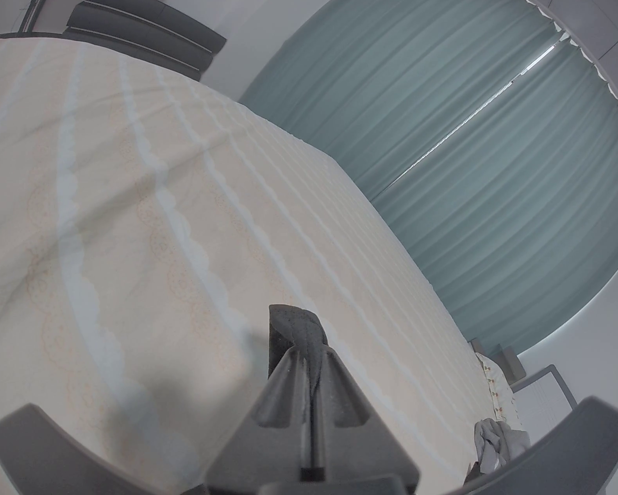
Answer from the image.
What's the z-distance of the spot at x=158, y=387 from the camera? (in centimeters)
7.1 centimetres
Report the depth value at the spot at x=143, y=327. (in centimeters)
8.2 centimetres
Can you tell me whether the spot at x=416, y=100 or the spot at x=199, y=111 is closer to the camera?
the spot at x=199, y=111
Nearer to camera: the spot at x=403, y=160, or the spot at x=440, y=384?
the spot at x=440, y=384
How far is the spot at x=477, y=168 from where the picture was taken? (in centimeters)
100.1 centimetres
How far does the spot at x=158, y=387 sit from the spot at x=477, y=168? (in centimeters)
158.3 centimetres
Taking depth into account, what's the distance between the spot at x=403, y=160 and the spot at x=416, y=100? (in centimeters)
44.6 centimetres
